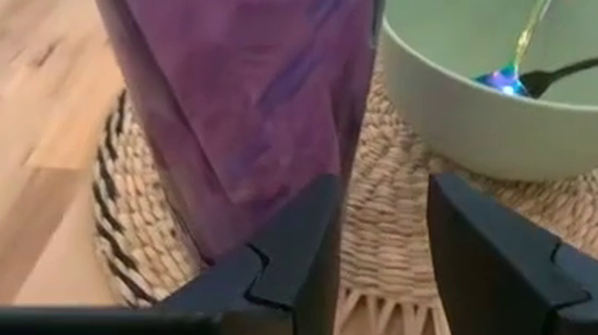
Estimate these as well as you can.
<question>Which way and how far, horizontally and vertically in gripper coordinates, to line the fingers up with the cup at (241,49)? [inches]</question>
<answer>It's 1.4 in left and 0.8 in up in the gripper's frame.</answer>
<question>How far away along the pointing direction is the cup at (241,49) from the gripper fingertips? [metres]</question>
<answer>0.038 m forward.</answer>
